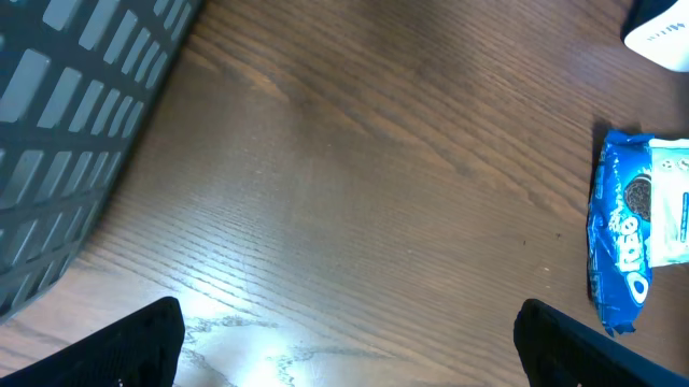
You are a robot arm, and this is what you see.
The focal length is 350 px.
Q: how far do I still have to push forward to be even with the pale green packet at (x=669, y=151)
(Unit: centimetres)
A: 25.7 cm
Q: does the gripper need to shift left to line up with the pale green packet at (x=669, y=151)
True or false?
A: false
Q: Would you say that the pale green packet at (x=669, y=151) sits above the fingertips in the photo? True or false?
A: true
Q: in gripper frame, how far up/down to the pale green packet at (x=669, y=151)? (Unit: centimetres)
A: 4.0 cm down
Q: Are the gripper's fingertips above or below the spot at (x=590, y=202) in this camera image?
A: below
